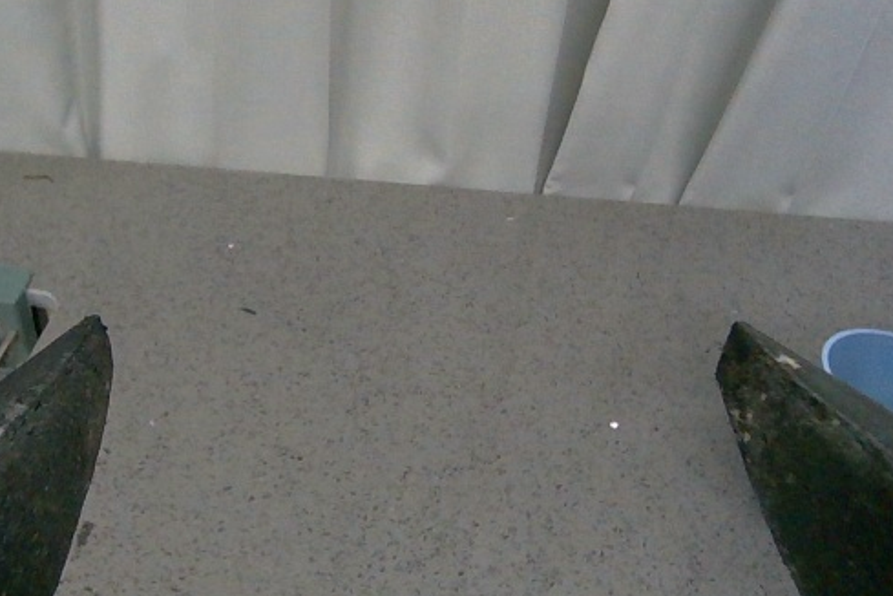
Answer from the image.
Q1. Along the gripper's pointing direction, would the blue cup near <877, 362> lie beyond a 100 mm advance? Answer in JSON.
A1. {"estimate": true}

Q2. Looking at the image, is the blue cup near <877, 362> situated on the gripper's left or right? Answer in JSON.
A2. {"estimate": "right"}

